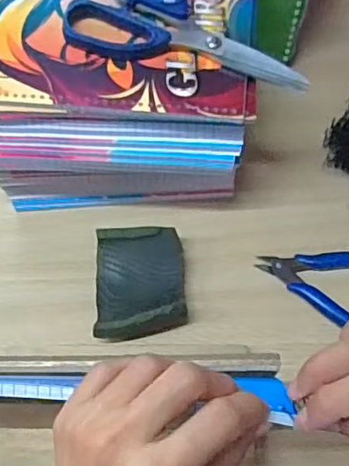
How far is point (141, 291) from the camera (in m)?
0.422
